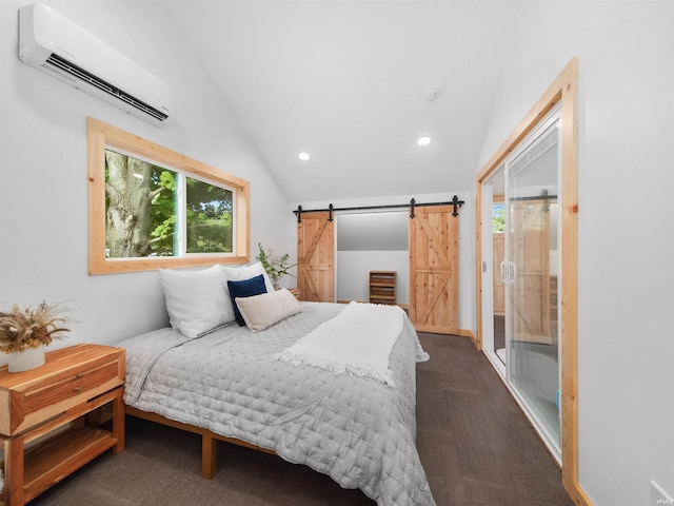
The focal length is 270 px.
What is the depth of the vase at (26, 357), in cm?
134.5
